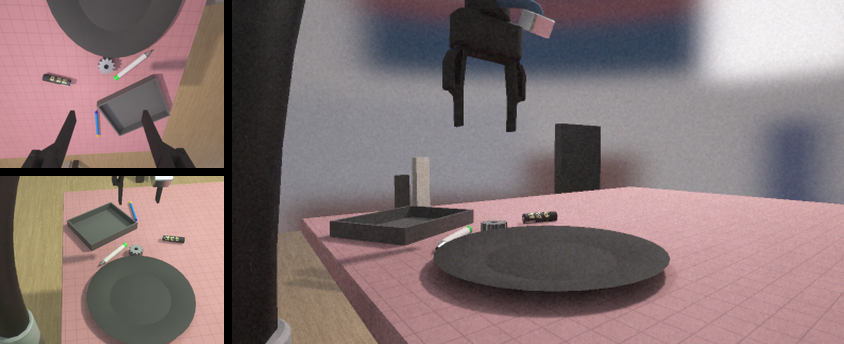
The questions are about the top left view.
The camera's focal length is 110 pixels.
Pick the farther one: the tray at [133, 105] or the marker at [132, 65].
tray

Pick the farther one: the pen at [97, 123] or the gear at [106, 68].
pen

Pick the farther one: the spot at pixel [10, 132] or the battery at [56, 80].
spot at pixel [10, 132]

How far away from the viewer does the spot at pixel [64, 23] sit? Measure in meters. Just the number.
0.235

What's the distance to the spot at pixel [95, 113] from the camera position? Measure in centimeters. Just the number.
35.5

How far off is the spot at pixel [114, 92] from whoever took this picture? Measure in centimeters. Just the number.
33.4

